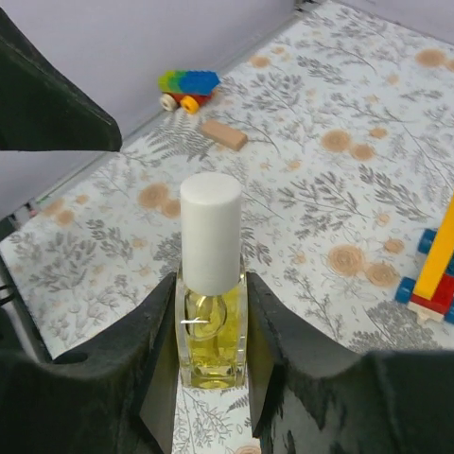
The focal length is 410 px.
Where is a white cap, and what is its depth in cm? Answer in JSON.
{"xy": [209, 189], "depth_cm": 9.9}
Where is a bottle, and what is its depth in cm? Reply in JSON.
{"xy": [212, 283], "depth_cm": 11.0}
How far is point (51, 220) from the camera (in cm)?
61.6
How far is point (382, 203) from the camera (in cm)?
49.0
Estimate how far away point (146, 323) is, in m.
0.096
